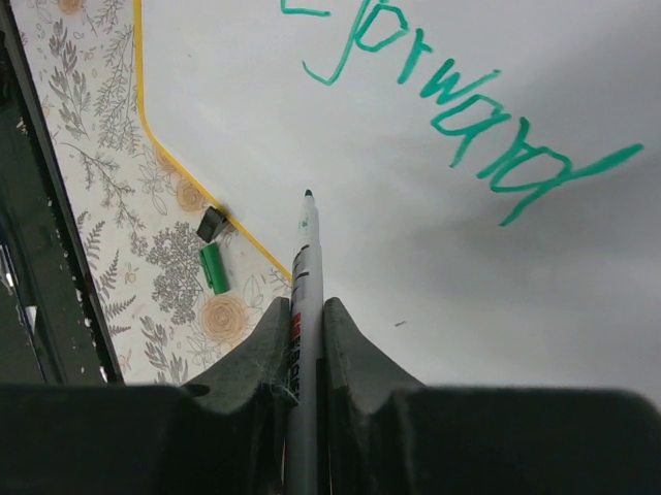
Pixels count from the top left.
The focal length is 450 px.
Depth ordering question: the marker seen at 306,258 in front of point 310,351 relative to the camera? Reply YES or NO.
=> NO
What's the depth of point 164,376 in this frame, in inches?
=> 14.7 inches
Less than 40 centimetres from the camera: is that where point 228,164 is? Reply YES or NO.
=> YES
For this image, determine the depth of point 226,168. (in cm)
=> 30.1 centimetres
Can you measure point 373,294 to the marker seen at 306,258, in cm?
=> 13.2 centimetres
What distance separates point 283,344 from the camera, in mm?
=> 104 millimetres
